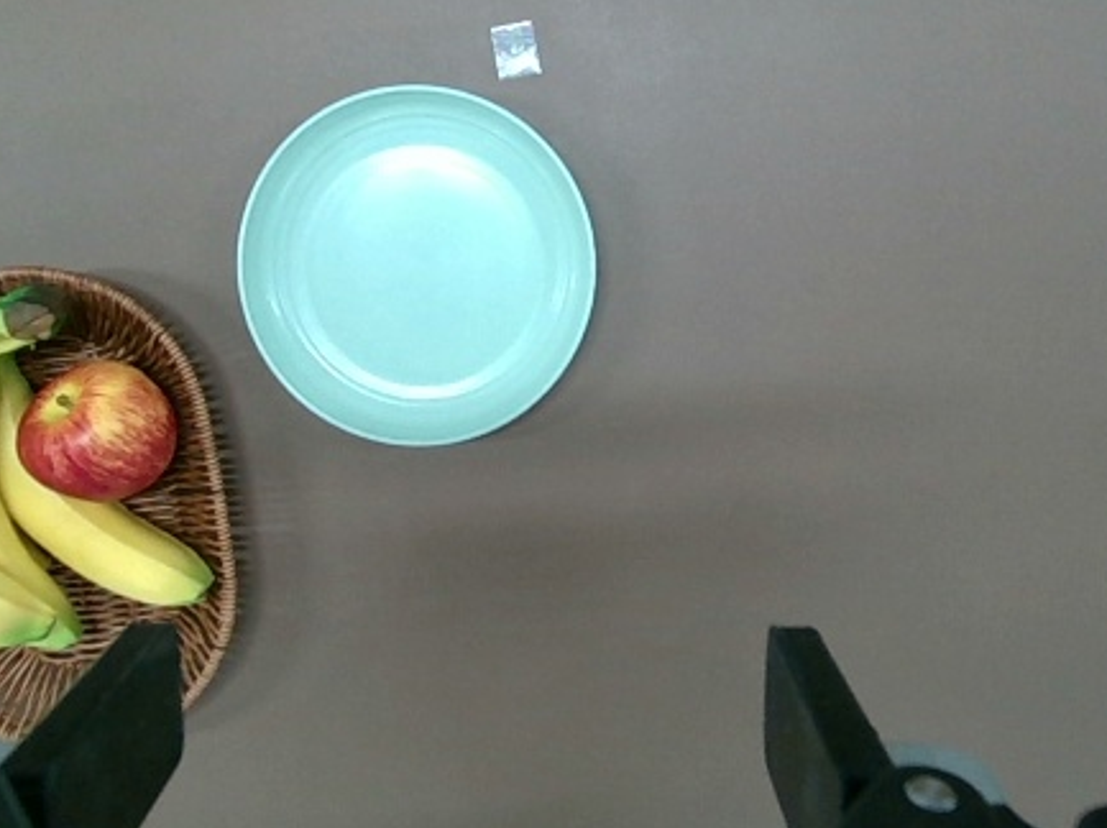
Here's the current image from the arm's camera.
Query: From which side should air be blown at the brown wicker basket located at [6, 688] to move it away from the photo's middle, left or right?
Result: Right
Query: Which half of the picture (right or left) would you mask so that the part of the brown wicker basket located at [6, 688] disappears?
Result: Left
